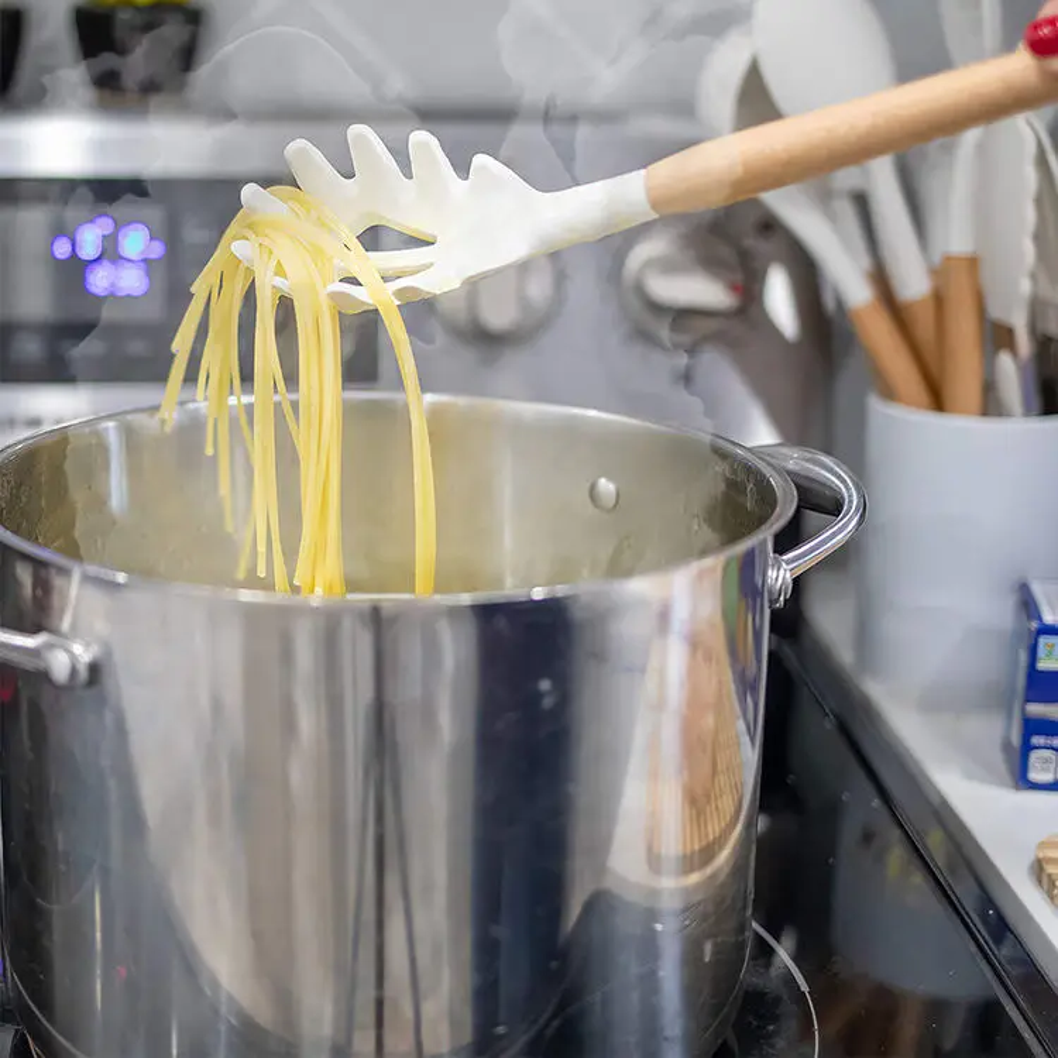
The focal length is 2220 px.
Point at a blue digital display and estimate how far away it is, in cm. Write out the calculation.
Pixel: (112, 268)
Endpoints: (51, 241), (160, 260)
Size in the image = √((160 − 51)² + (260 − 241)²) = 111 px
Physical size ≈ 5.6 cm
Distance = focal length × physical size / size in the image = 2220 × 5.6 / 111 = 112.0 cm
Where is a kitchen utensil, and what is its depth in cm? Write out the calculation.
Pixel: (807, 213)
Endpoints: (711, 50), (920, 405)
Size in the image = √((920 − 711)² + (405 − 50)²) = 412 px
Physical size ≈ 20.7 cm
Distance = focal length × physical size / size in the image = 2220 × 20.7 / 412 = 111.5 cm
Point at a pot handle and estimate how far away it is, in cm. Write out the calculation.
Pixel: (821, 500)
Endpoints: (785, 604), (824, 456)
Size in the image = √((824 − 785)² + (604 − 456)²) = 153 px
Physical size ≈ 6.3 cm
Distance = focal length × physical size / size in the image = 2220 × 6.3 / 153 = 91.4 cm
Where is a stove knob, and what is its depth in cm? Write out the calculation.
Pixel: (504, 302)
Endpoints: (443, 322), (557, 284)
Size in the image = √((557 − 443)² + (322 − 284)²) = 120 px
Physical size ≈ 6.3 cm
Distance = focal length × physical size / size in the image = 2220 × 6.3 / 120 = 116.5 cm
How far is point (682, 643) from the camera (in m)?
0.804
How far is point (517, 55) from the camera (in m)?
1.166
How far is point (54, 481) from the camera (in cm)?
94.4
